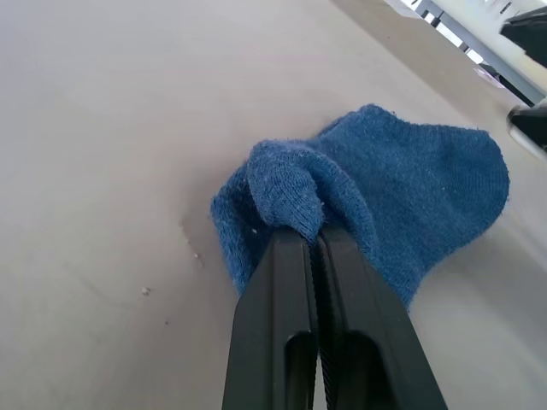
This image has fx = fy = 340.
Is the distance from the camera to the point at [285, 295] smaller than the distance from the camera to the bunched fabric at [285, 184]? Yes.
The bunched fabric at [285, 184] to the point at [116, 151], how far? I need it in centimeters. ~5.9 cm.
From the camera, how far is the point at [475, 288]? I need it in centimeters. ~15.8 cm.
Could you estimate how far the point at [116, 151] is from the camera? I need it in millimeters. ~111 mm.
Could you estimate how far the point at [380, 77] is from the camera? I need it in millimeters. ~285 mm.
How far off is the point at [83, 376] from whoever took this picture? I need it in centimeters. ~7.3 cm.
